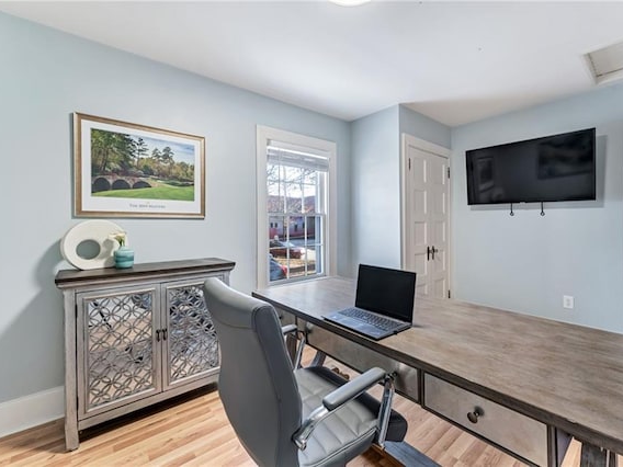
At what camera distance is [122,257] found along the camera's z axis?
2.07 m

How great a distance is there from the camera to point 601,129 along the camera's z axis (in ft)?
8.92

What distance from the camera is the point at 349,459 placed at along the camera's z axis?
1.05 m

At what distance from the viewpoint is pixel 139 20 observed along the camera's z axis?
1915mm

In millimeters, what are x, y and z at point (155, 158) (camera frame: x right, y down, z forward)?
(-1184, -573, 2376)

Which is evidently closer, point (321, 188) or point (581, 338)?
point (581, 338)

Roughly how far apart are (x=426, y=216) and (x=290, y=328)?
2.52m

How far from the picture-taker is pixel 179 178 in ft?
8.14

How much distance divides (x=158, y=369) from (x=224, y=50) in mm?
2233

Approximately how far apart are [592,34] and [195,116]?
2.91m

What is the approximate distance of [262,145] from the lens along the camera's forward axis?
2908 mm

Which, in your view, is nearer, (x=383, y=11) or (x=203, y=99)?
(x=383, y=11)

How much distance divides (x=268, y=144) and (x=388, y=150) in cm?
129

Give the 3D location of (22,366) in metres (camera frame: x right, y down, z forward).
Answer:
(-1.76, 0.82, 1.95)

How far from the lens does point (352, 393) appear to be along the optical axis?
3.23 feet

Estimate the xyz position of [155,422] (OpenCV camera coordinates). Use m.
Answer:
(-0.98, 1.20, 1.97)

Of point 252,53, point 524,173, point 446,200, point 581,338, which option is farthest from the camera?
point 446,200

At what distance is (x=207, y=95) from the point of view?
2.62 meters

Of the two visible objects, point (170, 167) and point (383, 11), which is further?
point (170, 167)

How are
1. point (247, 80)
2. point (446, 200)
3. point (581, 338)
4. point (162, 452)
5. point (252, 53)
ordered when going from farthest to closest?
point (446, 200) → point (247, 80) → point (252, 53) → point (162, 452) → point (581, 338)

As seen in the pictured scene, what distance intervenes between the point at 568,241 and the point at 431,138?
1801 mm

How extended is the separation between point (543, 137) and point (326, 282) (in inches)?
109

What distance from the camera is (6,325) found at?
191 cm
